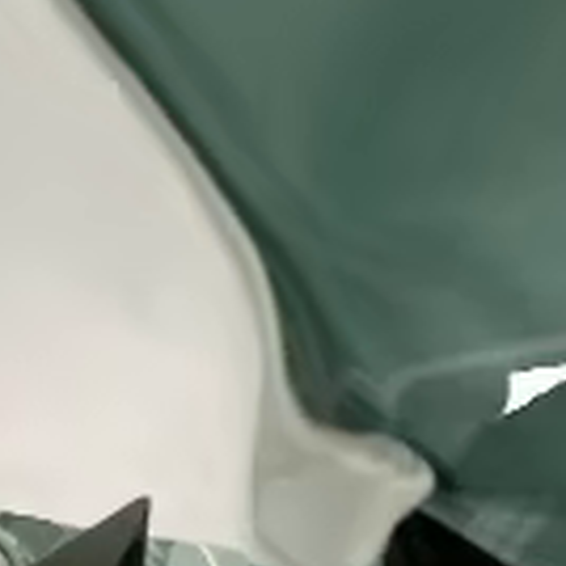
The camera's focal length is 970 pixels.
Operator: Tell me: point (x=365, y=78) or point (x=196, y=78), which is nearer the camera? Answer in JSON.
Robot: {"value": "point (x=365, y=78)"}
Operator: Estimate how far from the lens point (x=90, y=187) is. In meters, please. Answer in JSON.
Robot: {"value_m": 0.182}
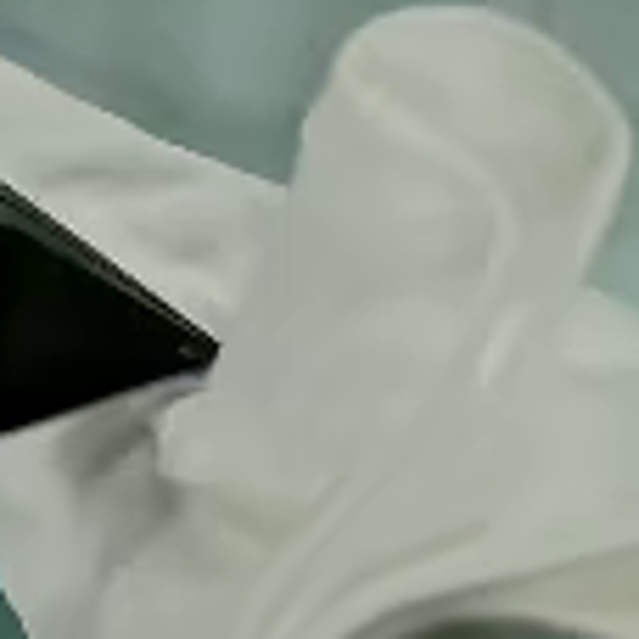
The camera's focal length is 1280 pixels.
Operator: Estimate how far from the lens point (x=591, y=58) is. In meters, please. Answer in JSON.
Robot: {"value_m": 0.410}
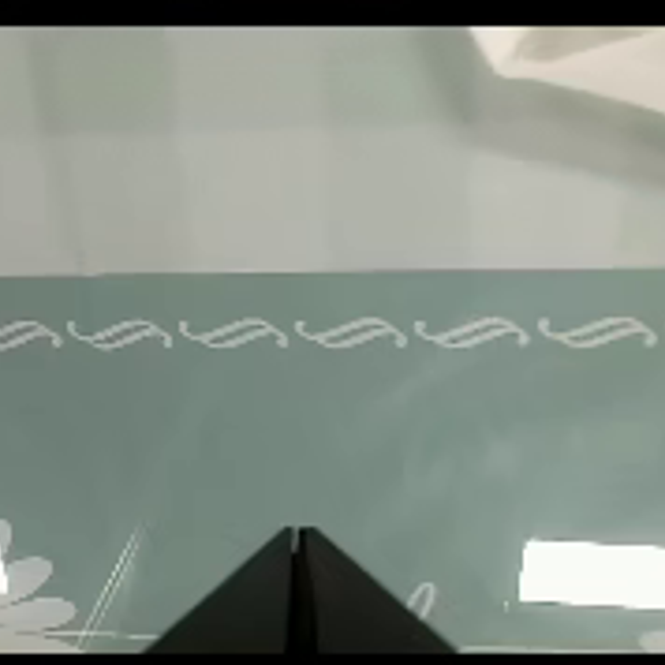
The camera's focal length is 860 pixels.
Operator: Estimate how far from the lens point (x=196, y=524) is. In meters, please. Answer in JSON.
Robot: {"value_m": 0.299}
